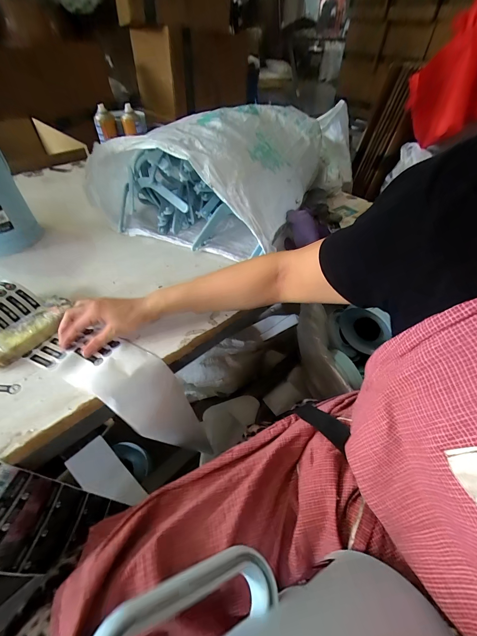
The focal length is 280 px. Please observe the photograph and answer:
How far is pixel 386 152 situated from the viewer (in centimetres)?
135.7

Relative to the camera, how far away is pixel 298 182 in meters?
0.643

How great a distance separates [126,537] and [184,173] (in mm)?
635

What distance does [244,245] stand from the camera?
0.662m

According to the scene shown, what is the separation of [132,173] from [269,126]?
0.355m

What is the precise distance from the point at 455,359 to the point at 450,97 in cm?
149.4

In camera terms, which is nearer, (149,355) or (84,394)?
(84,394)

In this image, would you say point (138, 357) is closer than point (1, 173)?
Yes

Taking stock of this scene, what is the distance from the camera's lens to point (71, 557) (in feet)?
1.152

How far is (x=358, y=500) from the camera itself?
0.319m

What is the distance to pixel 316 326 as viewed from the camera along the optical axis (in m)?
0.622

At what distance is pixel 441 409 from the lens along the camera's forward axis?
188mm

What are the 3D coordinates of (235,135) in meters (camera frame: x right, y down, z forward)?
(-0.006, -0.377, 0.570)

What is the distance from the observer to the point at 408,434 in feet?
0.708

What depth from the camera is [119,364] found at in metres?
0.425

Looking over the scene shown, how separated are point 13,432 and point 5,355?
0.124 m

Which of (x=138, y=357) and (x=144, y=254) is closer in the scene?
(x=138, y=357)

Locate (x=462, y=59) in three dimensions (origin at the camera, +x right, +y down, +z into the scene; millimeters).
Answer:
(867, -1001, 1066)

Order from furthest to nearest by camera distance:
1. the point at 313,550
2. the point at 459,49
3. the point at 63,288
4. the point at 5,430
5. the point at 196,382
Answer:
the point at 459,49 → the point at 196,382 → the point at 63,288 → the point at 5,430 → the point at 313,550

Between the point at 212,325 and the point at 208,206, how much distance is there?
1.277 feet

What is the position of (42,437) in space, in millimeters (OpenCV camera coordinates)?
(-256, 155, 359)

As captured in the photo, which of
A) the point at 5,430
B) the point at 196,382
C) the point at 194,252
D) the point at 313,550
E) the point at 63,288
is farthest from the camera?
the point at 196,382

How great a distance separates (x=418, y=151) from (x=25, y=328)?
1674mm
